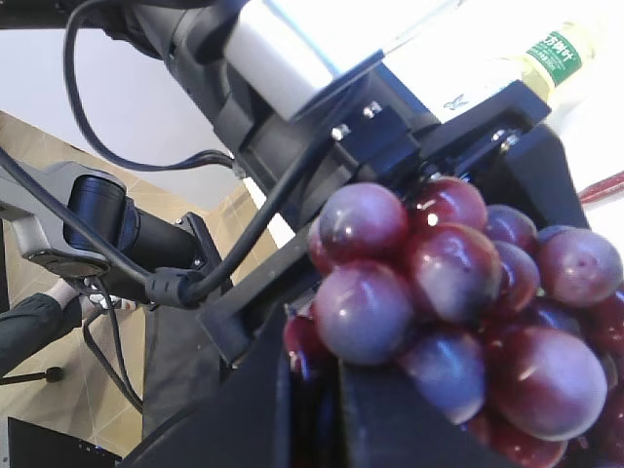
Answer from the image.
width of the grape at (365, 316): 1.6 cm
lens-to-grape at (365, 316) distance: 7.8 cm
